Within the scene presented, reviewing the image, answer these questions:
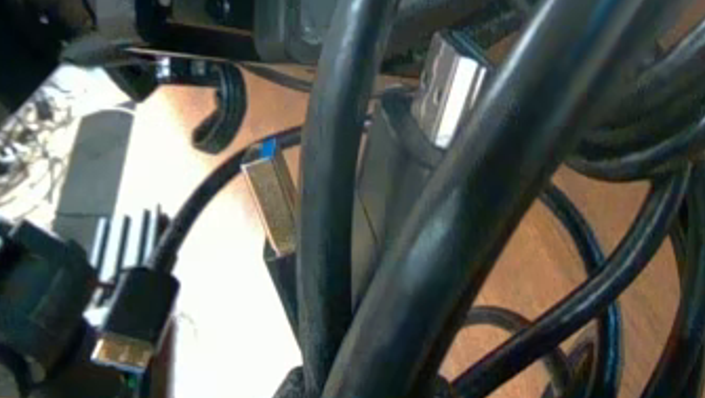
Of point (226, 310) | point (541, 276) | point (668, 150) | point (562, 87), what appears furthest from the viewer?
point (226, 310)

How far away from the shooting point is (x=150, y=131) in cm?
78.5

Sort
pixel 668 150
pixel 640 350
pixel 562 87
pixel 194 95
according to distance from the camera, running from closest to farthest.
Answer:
pixel 562 87
pixel 668 150
pixel 640 350
pixel 194 95

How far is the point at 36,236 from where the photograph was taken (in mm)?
421

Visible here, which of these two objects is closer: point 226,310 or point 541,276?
point 541,276

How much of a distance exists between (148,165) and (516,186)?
71.6 centimetres

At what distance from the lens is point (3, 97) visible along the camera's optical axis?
8.79 inches

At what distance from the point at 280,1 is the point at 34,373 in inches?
14.16

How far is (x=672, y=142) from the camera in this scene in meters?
0.114

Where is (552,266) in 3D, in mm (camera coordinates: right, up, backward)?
(148, -49, -502)

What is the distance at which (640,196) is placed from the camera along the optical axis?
52.3cm

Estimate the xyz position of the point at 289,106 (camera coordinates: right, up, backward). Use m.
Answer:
(-0.068, 0.101, -0.744)

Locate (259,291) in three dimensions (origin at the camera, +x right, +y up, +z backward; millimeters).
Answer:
(-75, -75, -567)

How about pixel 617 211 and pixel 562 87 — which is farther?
pixel 617 211

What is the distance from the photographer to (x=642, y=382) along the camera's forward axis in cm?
42.4

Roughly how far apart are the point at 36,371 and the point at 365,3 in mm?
404

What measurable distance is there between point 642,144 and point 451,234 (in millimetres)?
64

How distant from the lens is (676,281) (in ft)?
1.526

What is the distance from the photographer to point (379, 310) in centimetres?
7.2

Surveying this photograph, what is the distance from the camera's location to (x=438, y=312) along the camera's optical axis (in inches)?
2.78
